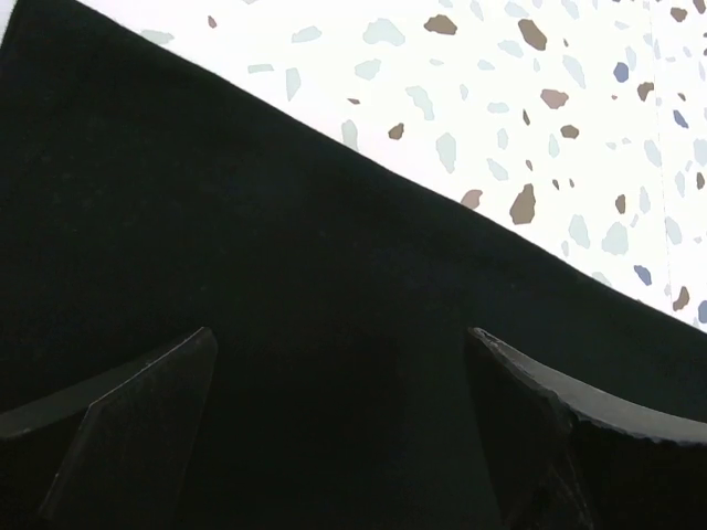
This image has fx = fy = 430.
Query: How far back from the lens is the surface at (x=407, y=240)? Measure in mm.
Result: About 184 millimetres
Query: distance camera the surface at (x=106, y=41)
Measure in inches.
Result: About 5.6 inches
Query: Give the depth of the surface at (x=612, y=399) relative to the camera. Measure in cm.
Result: About 8.7 centimetres
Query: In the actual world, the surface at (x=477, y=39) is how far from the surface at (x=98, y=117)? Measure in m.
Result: About 0.183 metres
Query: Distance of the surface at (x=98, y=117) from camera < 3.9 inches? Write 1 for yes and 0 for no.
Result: 0
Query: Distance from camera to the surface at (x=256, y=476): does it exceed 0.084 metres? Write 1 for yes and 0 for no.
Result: 1
